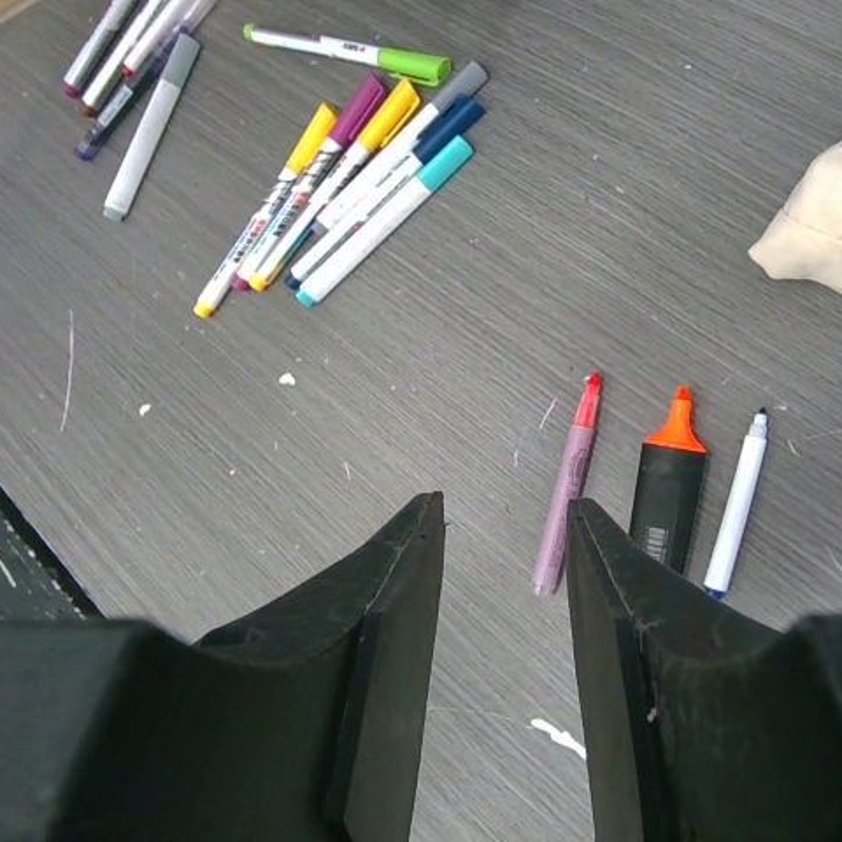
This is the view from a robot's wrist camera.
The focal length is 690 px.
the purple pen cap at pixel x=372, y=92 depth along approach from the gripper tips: 29 centimetres.
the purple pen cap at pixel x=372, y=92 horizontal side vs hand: Left.
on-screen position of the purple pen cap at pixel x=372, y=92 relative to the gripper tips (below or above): Above.
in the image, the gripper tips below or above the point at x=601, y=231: Below.
